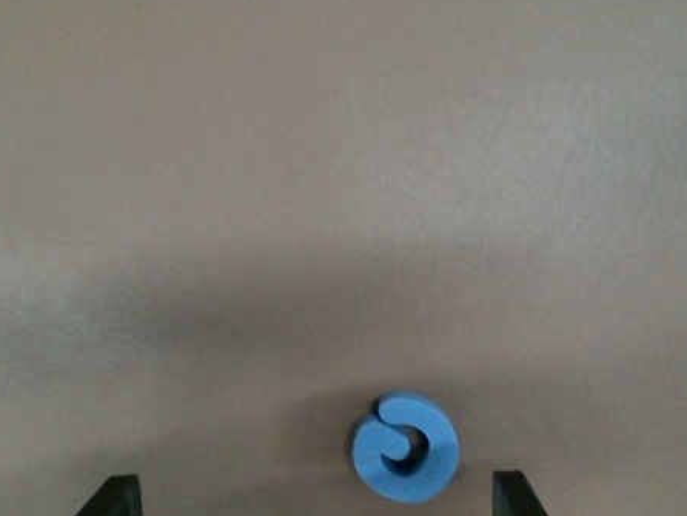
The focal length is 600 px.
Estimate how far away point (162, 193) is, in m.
0.19
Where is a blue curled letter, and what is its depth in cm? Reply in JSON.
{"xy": [396, 470], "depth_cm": 18.7}
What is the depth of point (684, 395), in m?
0.18
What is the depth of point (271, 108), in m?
0.19
